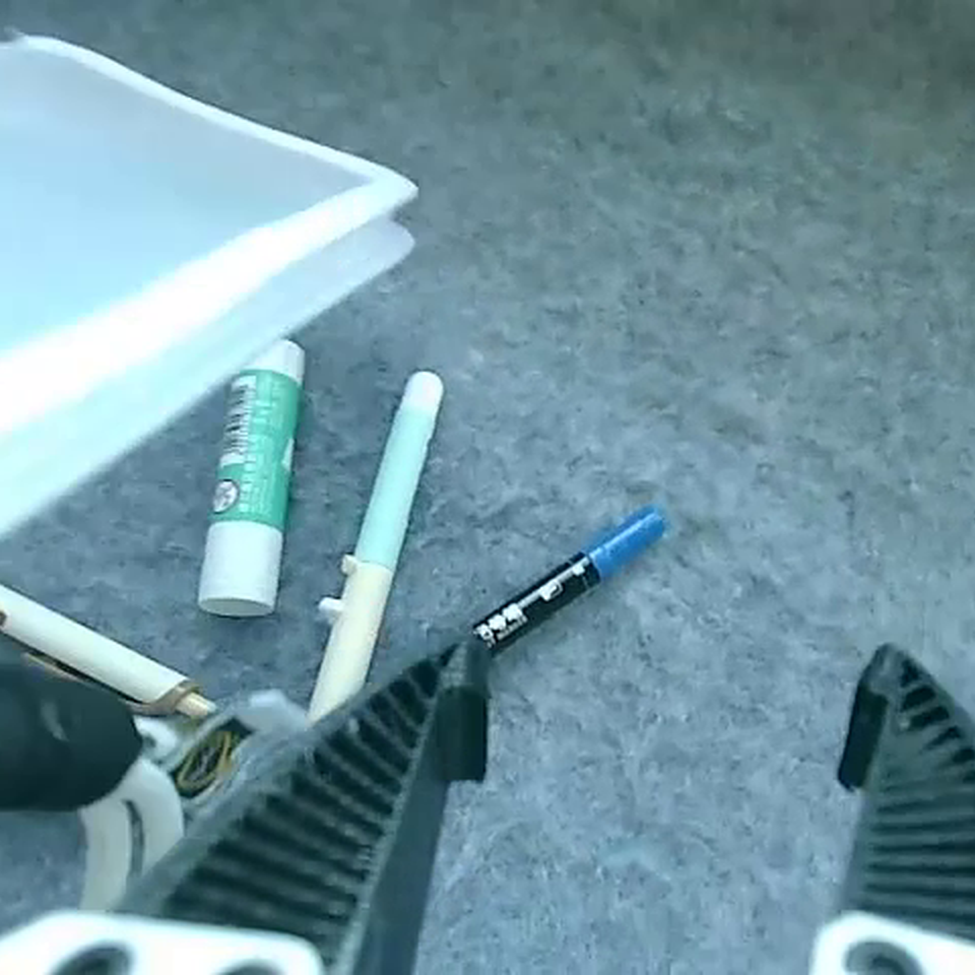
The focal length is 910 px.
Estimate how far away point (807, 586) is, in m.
0.255
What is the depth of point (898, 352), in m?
0.288
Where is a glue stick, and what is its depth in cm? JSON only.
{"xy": [254, 468], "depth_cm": 25.4}
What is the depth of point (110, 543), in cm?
26.5
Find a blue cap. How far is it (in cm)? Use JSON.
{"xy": [638, 533], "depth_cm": 25.4}
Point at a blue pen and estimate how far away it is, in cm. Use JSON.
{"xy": [521, 614], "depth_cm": 23.9}
